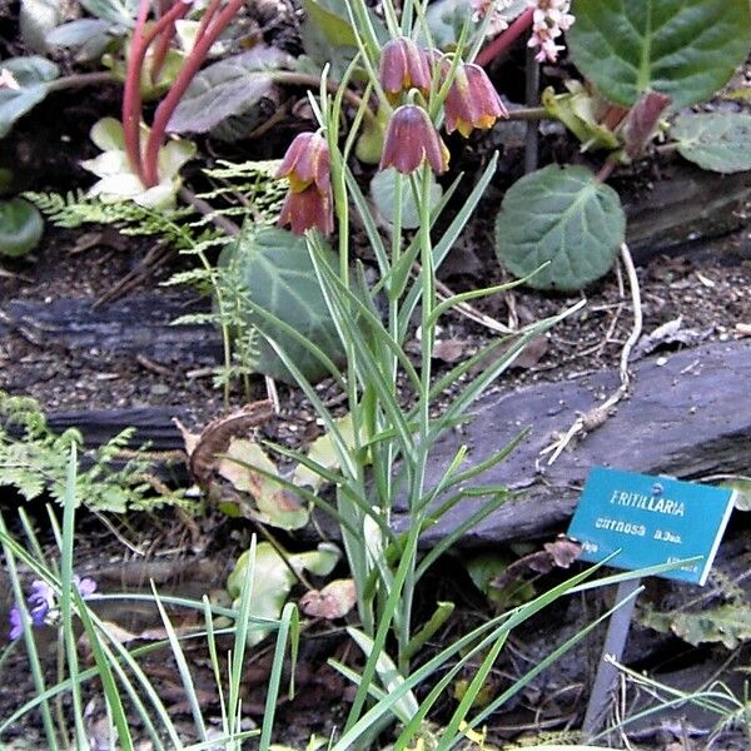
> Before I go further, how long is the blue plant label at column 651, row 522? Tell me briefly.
Estimated 8.8 cm.
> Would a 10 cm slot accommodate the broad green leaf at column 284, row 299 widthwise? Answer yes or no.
yes
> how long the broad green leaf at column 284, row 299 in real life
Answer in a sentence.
That's around 11.6 cm.
